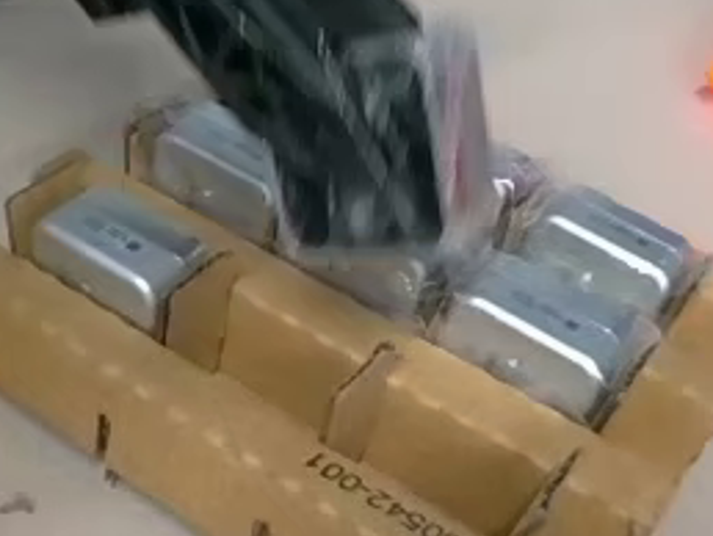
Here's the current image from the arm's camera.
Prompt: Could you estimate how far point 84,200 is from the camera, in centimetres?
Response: 27.0 cm, roughly.

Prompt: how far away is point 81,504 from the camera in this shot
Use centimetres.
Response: Somewhere near 26.5 cm.

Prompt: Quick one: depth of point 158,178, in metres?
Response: It's about 0.296 m away.

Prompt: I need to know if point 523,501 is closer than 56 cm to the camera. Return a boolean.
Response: true

